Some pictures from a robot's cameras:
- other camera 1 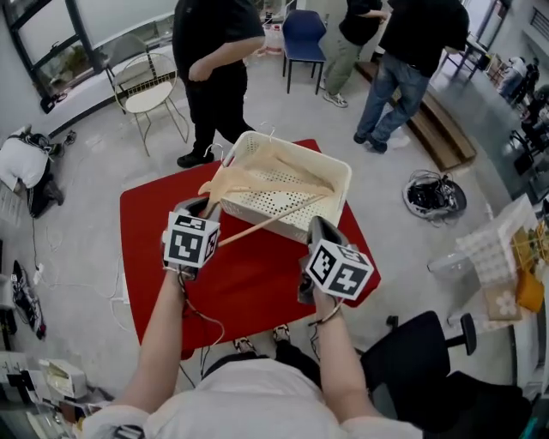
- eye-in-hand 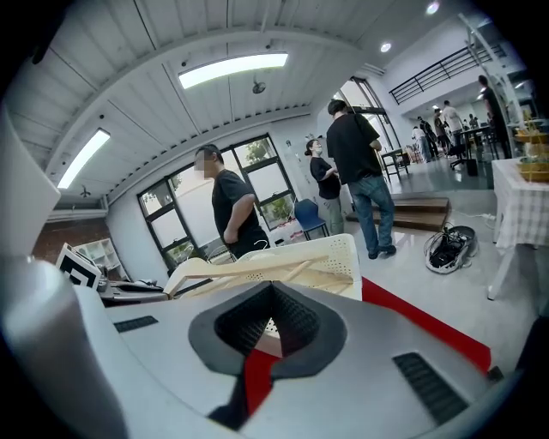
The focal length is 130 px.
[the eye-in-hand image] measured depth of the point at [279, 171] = 301 centimetres
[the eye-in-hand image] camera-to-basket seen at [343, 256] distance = 29 centimetres
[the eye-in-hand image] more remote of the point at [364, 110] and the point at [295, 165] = The point at [364, 110]
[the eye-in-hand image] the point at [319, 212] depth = 248 centimetres
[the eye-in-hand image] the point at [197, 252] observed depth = 274 centimetres
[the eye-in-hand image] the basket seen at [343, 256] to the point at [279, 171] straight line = 298 centimetres
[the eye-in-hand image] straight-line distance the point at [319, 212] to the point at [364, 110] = 484 centimetres
